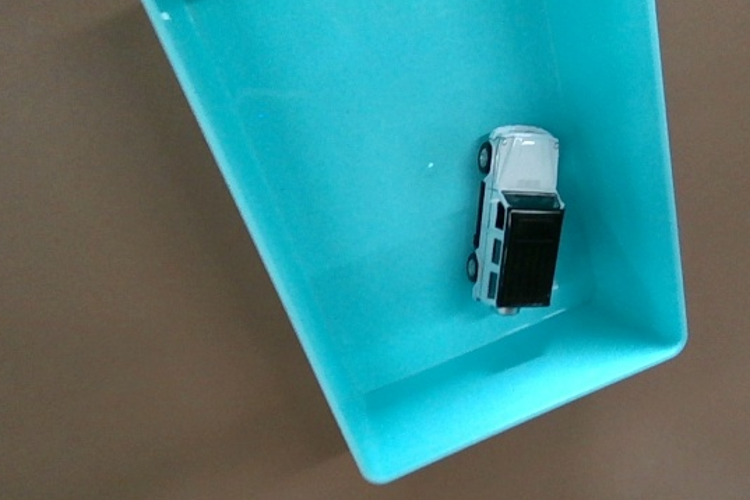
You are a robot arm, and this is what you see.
The object referred to as the white jeep toy is roughly 13.0 cm long.
Looking through the camera, the white jeep toy is about 37.2 cm away.
The depth of the turquoise bin is 35.4 cm.
A gripper closing on the white jeep toy needs an opening of about 5.9 cm.
